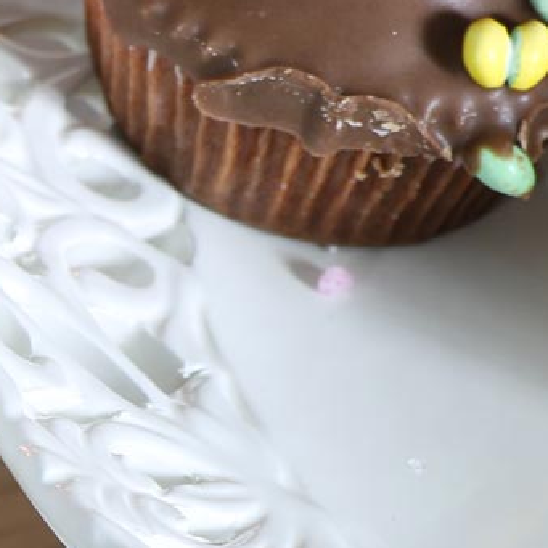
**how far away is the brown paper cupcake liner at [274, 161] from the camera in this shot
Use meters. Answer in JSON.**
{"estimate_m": 0.394}

